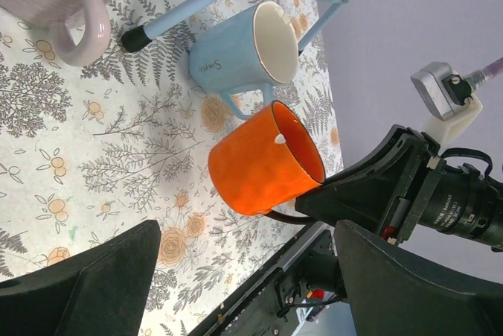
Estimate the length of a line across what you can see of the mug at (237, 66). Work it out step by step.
Actual span ≈ 12.1 cm
Opposite edges: (204, 89), (293, 29)
Span in pixels = √((293 − 204)² + (89 − 29)²) = 107 px
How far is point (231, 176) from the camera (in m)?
0.289
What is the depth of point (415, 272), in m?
0.083
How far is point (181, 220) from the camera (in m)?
0.371
